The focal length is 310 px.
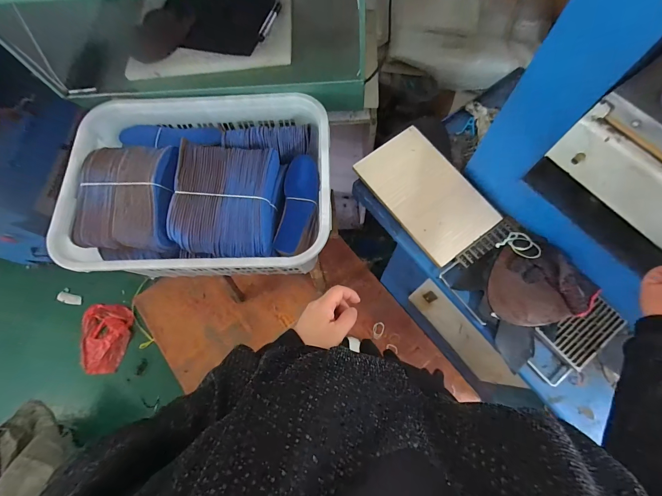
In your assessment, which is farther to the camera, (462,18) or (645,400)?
(462,18)

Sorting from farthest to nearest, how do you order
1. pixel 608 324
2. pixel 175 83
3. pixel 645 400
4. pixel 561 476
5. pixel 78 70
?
1. pixel 78 70
2. pixel 175 83
3. pixel 608 324
4. pixel 645 400
5. pixel 561 476

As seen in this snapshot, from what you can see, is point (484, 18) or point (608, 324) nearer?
point (608, 324)

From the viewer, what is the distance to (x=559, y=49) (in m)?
0.42

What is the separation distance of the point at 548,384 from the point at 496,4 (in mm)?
1126

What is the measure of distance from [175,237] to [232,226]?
4.46 inches

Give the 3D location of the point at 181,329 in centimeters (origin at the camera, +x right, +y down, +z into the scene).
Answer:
(-63.0, 34.7, 129.7)

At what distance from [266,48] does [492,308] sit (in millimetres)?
759

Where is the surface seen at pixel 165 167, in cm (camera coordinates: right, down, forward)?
(-36.9, -17.9, 68.2)

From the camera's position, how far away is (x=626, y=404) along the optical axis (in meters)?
0.32

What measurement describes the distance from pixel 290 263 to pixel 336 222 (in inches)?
33.30

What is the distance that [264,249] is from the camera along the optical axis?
24.90 inches

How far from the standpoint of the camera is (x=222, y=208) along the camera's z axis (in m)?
0.64

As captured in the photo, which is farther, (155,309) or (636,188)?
(155,309)

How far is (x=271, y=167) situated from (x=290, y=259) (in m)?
0.23

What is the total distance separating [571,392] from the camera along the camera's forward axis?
56.2 cm

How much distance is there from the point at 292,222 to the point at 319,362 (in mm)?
512

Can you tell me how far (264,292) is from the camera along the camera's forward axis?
4.285 feet

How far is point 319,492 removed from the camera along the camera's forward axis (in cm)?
16.0

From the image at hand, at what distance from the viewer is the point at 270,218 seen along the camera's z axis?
69.2cm

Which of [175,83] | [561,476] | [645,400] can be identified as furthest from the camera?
[175,83]

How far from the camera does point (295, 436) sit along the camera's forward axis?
7.05 inches

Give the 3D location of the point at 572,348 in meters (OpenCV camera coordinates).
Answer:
(0.453, 0.188, 0.575)
